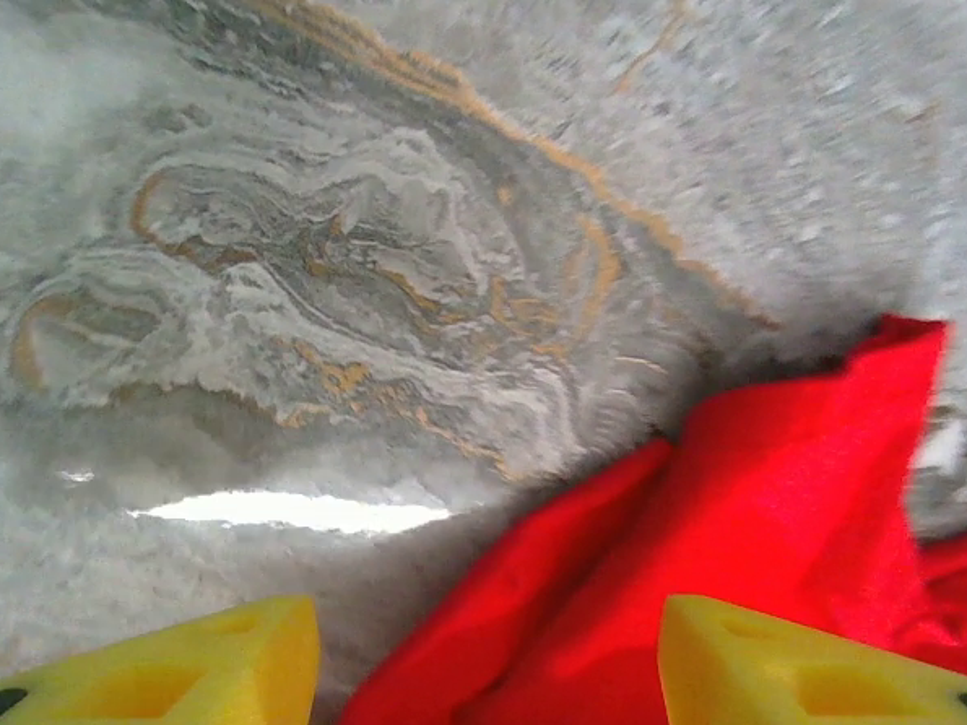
How far would my fingertips travel in a straight line to get to the red cloth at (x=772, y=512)?
A: 4.5 cm
B: 7.4 cm
B

